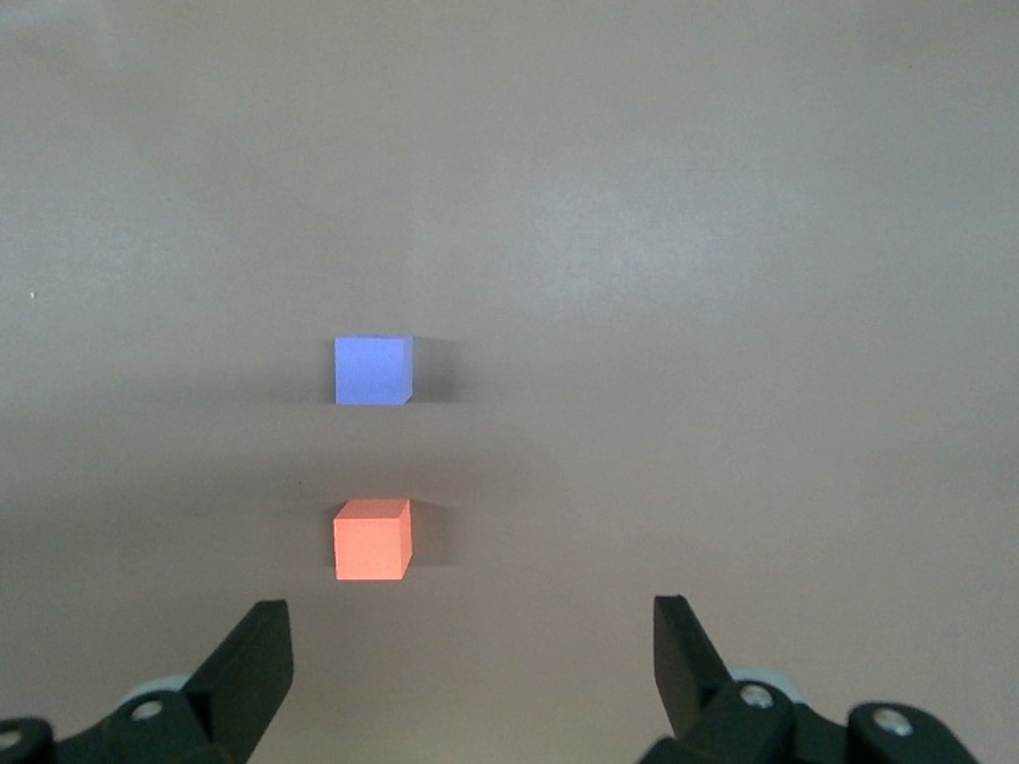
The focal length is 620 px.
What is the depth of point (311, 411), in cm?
61.7
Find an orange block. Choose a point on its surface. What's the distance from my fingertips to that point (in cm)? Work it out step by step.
Where the fingertips would meet: pixel (472, 608), depth ≈ 16.4 cm
Orange block: pixel (370, 526), depth ≈ 57.3 cm
Ahead = object depth − fingertip depth = 57.3 − 16.4 = 40.9 cm
Right of the fingertips ≈ -12.3 cm
Down from the fingertips ≈ 7.2 cm
Distance = √(ahead² + right² + down²) = √(40.9² + (-12.3)² + 7.2²) = 43.3 cm
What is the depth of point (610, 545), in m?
0.639
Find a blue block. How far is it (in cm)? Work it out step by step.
Position in the image: (373, 365)
Edges: (336, 370), (411, 370)
Apparent span = 411 − 336 = 75 px
True span ≈ 6.6 cm
Distance from the camera = focal length × true span ÷ apparent span = 620 × 6.6 ÷ 75 = 54.6 cm
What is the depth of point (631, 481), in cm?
62.9
